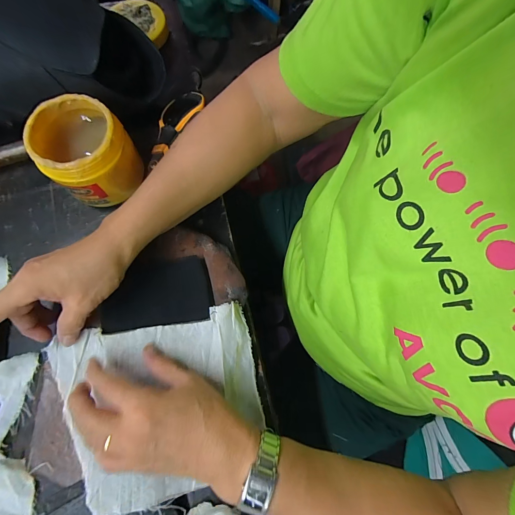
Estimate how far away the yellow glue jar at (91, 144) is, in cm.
32.3
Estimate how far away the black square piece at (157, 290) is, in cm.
30.3
